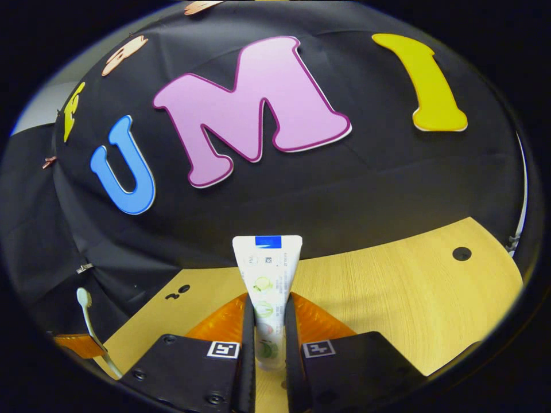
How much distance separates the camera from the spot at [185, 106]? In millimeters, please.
278 millimetres
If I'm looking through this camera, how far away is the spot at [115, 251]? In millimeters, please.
421 millimetres
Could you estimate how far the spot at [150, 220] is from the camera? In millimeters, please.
448 millimetres
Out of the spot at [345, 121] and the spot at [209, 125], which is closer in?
the spot at [345, 121]
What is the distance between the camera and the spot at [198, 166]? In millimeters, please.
345 millimetres
